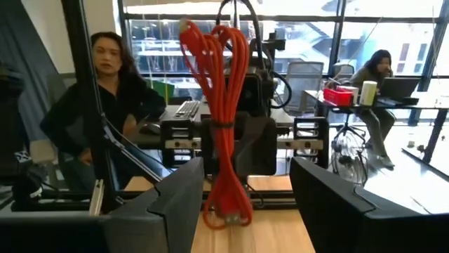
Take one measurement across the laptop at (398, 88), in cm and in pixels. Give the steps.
Physical size: about 26.5 cm
Edge pixels: (398, 104), (399, 78)
Apparent size = sqrt((399 - 398)^2 + (104 - 78)^2) = 26 px
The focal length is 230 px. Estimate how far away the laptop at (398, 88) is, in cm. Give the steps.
Distance = focal length * physical size / apparent size = 230 * 26.5 / 26 = 234.4 cm
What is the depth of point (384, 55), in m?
2.342
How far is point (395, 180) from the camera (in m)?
2.454
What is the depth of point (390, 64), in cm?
237.9
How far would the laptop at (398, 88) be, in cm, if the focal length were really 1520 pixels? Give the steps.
Distance = focal length * physical size / apparent size = 1520 * 26.5 / 26 = 1549.2 cm
